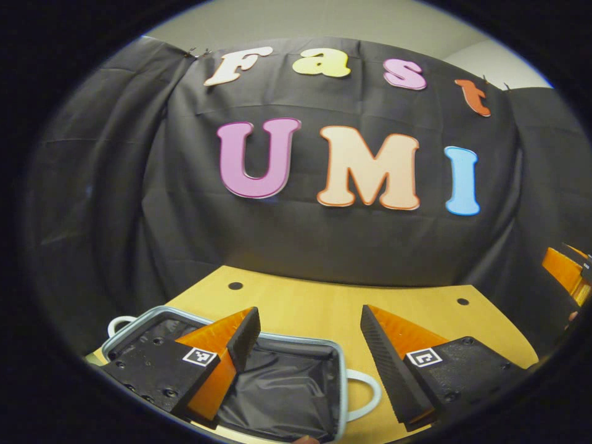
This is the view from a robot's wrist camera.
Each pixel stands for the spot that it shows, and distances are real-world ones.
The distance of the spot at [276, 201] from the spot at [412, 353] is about 61.2 centimeters.
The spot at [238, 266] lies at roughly 73.0 centimeters from the camera.
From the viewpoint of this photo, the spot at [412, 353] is 5.9 centimeters away.
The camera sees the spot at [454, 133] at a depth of 48.5 centimeters.
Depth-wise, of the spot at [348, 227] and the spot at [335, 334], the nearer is the spot at [335, 334].
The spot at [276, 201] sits 64.2 centimeters from the camera.
